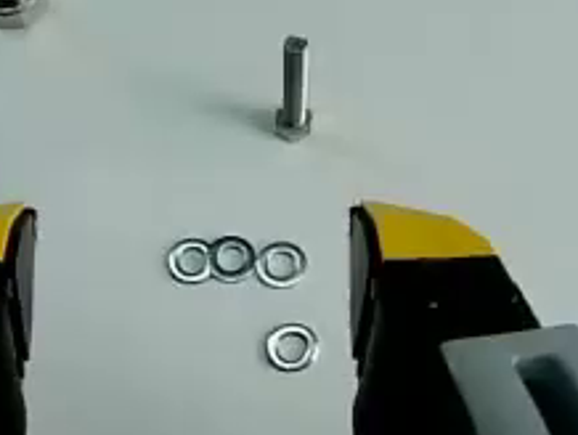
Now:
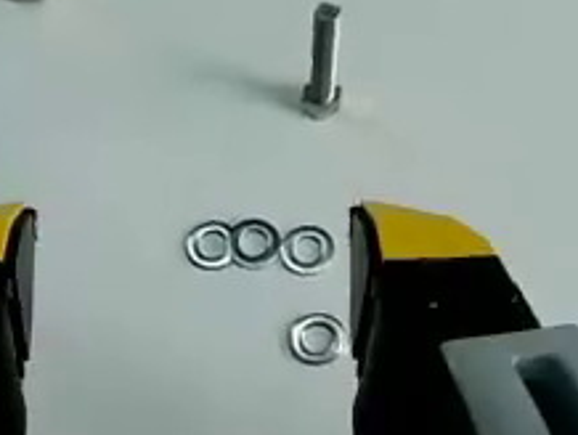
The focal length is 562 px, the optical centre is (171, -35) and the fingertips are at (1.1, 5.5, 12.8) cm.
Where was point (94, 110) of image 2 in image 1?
[78, 132]
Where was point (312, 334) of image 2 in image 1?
[287, 343]
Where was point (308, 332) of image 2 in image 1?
[283, 341]
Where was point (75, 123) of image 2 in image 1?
[61, 144]
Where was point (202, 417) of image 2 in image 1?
[187, 422]
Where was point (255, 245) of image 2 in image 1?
[233, 260]
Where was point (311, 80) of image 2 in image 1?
[283, 105]
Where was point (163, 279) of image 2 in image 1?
[147, 292]
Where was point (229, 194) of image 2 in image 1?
[207, 213]
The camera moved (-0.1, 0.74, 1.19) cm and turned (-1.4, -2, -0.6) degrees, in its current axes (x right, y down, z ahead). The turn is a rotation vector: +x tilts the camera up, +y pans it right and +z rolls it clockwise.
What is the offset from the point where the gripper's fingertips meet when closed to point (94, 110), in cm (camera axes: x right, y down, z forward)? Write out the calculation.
In image 1: (78, 132)
Lens distortion: small
Corrected for the turn = (78, 132) rotated by (1.4, 2, 0.6) degrees = (97, 115)
Disparity in y = 115 - 110 = 5 px, too small to triangulate
Depth by eye: about 24.0 cm
Right of the camera: about -3.4 cm
Down from the camera: about 6.4 cm
From the fingertips = (right, down, depth) - fingertips = (-3.4, 6.4, 24.0) - (1.1, 5.5, 12.8) = (-4.5, 0.9, 11.2) cm
Between the fingers? no
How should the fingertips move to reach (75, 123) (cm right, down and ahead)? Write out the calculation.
In image 1: (61, 144)
Lens distortion: small
Corrected for the turn = (61, 144) rotated by (1.4, 2, 0.6) degrees = (80, 127)
Disparity in x = 80 - 75 = 5 px, too small to triangulate
Depth by eye: about 23.6 cm
Right of the camera: about -4.2 cm
Down from the camera: about 6.9 cm
From the fingertips = (right, down, depth) - fingertips = (-4.2, 6.9, 23.6) - (1.1, 5.5, 12.8) = (-5.3, 1.4, 10.8) cm
Between the fingers? no
